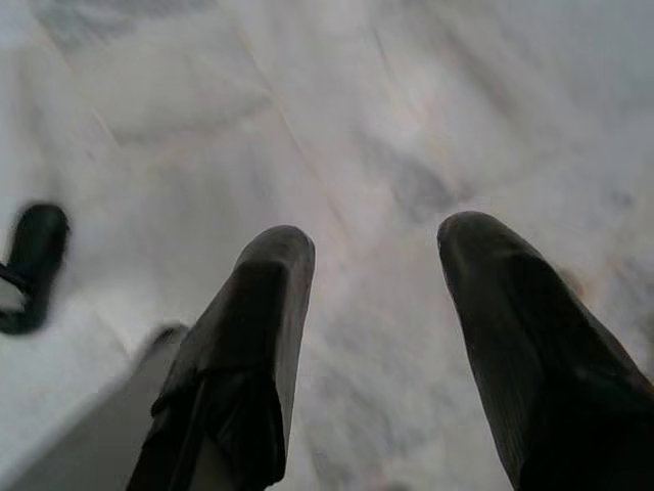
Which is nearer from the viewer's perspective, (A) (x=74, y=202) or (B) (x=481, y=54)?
(A) (x=74, y=202)

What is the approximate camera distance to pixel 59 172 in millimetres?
605

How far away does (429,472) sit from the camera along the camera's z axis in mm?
684

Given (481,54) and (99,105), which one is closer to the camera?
(99,105)

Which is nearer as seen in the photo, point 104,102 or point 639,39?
point 104,102

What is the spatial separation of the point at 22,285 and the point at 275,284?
2.113ft

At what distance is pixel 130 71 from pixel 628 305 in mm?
908

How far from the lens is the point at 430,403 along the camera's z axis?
0.68 metres

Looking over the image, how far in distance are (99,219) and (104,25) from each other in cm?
28.8

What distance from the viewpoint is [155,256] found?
2.042 feet

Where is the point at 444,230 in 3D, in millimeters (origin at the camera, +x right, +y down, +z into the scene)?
(29, -3, 104)

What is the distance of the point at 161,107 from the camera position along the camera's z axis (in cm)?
62.0

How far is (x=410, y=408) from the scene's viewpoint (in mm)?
677

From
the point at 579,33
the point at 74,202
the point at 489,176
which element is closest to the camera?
the point at 74,202

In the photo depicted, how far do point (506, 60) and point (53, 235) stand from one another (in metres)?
0.78

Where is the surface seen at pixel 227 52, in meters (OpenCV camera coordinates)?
(-0.155, -0.293, 0.632)

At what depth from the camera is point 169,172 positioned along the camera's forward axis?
2.042ft

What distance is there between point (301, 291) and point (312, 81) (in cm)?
62.8

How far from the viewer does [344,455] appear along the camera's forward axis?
0.67 metres

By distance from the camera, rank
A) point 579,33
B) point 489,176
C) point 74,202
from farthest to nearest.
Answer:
point 579,33 > point 489,176 > point 74,202

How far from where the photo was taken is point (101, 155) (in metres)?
0.61

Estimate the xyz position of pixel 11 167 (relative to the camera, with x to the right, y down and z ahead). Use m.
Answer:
(-0.459, -0.112, 0.599)

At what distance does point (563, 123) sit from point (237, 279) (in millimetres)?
856
